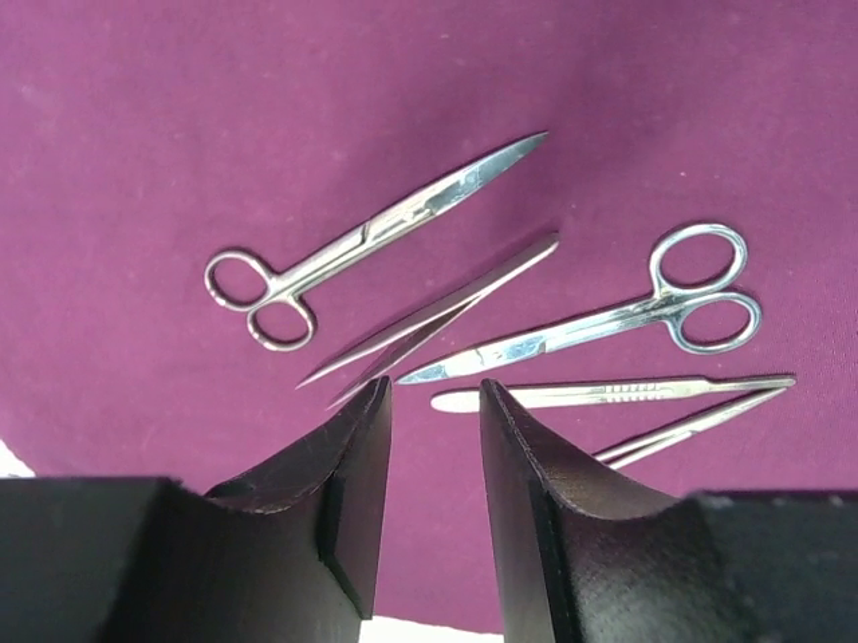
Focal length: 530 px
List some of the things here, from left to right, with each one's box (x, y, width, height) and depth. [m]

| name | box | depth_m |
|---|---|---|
| silver scissors | [204, 133, 343, 218] | 0.167 |
| metal tweezers | [296, 233, 263, 174] | 0.206 |
| silver scissors | [398, 222, 363, 162] | 0.176 |
| silver scissors | [430, 375, 366, 39] | 0.222 |
| metal tweezers | [432, 375, 363, 94] | 0.227 |
| silver scalpel handle | [509, 380, 196, 29] | 0.203 |
| silver scissors | [594, 387, 192, 83] | 0.227 |

